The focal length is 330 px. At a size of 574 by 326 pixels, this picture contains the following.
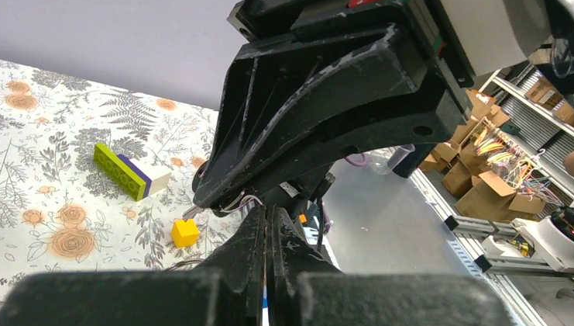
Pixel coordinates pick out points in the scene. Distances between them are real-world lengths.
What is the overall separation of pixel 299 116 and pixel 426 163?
11.603ft

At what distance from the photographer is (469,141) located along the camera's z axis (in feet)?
11.42

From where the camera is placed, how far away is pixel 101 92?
604 mm

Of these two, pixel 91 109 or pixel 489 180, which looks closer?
pixel 91 109

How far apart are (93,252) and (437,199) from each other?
80.3 cm

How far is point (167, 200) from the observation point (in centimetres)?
47.7

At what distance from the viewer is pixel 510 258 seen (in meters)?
0.76

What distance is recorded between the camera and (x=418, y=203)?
818 millimetres

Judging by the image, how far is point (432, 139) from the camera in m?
0.13

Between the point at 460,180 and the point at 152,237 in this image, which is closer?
the point at 152,237

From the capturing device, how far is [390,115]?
0.13 metres

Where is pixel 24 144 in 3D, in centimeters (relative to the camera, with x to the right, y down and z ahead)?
(-35.9, -2.5, 43.8)

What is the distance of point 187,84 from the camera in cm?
71.0

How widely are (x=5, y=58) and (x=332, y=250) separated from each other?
0.67 metres

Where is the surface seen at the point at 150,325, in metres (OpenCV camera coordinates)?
(-0.012, 0.015, 0.029)

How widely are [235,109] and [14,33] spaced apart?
618 mm

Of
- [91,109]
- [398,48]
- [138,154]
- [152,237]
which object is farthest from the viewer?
[91,109]

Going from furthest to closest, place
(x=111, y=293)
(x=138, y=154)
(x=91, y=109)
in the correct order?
(x=91, y=109) > (x=138, y=154) > (x=111, y=293)

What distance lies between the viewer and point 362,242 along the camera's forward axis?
60.4 cm

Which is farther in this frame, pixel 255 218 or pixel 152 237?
pixel 152 237

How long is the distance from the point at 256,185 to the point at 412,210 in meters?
0.69

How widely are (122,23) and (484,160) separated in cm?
333.1

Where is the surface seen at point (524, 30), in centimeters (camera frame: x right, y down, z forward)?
(7.3, -4.1, 10.5)
